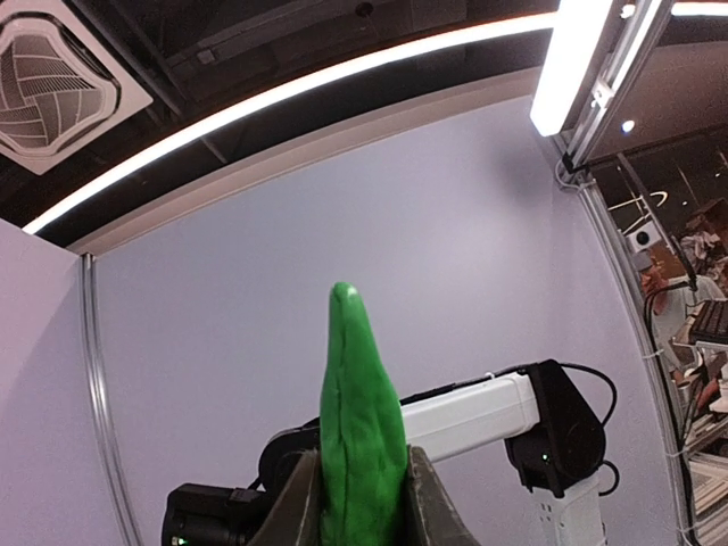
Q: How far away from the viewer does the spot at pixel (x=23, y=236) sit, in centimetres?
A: 59.1 centimetres
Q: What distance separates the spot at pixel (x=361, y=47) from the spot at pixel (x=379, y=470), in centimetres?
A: 243.1 centimetres
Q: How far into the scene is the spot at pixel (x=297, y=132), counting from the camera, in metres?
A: 2.505 metres
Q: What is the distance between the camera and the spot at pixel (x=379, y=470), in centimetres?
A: 7.3 centimetres
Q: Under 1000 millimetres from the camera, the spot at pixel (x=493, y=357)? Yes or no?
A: yes
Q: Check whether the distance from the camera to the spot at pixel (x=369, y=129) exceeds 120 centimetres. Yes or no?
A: yes
